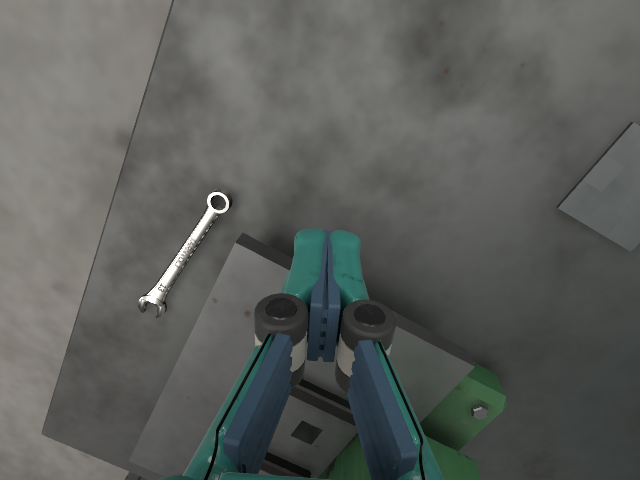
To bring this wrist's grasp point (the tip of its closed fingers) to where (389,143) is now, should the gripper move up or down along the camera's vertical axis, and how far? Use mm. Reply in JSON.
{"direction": "up", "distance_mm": 94}

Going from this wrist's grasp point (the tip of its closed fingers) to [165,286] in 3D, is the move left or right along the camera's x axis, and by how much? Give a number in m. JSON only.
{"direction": "left", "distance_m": 0.161}

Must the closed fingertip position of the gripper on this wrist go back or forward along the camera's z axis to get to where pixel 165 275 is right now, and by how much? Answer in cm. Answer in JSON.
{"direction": "forward", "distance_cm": 23.5}

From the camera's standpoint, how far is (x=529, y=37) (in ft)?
0.87

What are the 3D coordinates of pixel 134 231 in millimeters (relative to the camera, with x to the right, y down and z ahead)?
(-183, -8, 360)

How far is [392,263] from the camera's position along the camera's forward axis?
1.143ft

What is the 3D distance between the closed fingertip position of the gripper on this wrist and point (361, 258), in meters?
0.22

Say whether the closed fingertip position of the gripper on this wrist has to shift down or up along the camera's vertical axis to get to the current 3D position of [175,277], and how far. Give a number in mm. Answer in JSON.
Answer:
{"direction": "down", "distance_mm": 25}

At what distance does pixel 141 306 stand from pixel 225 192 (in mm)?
166

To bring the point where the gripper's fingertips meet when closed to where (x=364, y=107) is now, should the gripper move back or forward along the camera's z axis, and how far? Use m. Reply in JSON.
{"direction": "forward", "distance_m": 0.159}

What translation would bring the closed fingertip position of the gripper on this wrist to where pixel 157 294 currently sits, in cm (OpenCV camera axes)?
(-17.2, 4.4, 24.6)

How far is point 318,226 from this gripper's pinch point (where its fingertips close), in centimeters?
20.6

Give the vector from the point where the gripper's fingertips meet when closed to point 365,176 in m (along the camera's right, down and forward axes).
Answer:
(0.038, -0.069, 0.182)

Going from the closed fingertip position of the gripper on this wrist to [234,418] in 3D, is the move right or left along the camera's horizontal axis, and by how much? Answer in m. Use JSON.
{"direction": "left", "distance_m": 0.019}

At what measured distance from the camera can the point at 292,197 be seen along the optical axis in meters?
0.33

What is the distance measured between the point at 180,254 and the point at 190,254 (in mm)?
10

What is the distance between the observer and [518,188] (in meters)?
0.31

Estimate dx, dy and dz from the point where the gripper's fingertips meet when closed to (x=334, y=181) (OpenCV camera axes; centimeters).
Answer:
(1.1, -6.5, 18.6)

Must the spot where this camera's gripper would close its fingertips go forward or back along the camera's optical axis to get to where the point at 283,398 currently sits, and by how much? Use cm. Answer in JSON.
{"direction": "back", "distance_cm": 3.7}
